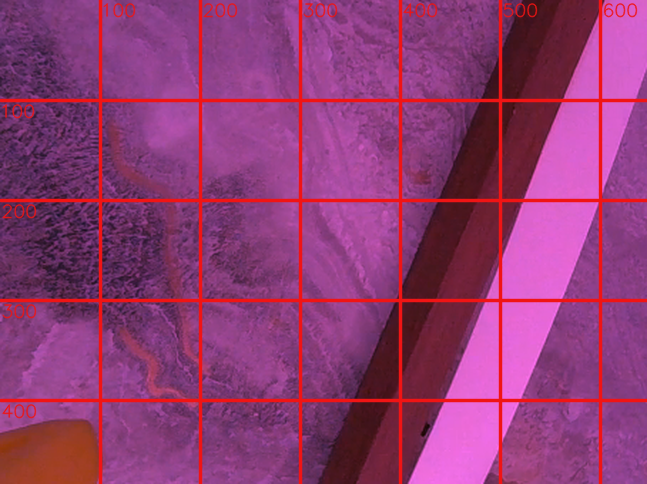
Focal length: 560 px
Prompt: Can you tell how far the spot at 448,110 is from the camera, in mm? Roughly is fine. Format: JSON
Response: {"result_mm": 153}

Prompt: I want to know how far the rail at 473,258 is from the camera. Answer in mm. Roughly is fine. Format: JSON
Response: {"result_mm": 151}

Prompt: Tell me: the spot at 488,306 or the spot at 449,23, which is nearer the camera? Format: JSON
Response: {"result": "spot at 449,23"}

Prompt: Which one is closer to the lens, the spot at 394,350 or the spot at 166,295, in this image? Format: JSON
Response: {"result": "spot at 166,295"}

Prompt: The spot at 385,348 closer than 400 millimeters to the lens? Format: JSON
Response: {"result": true}

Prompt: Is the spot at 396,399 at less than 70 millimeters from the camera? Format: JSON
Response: {"result": false}

